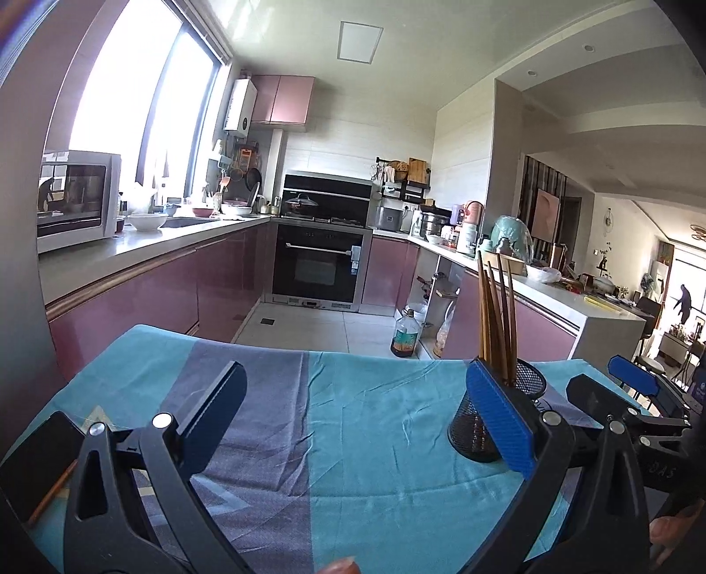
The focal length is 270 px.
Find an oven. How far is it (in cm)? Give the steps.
Position in the image: (320, 265)
Opposite edges: (274, 259), (365, 271)
Size in the image = √((365 - 274)² + (271 - 259)²) = 92 px
Actual size ≈ 82.9 cm
Depth = focal length · actual size / size in the image = 270 · 82.9 / 92 = 243.3 cm
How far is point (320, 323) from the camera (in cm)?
225.1
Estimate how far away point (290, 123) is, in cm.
229.5
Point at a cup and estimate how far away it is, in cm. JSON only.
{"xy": [468, 433], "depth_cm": 24.1}
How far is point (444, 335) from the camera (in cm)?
166.2
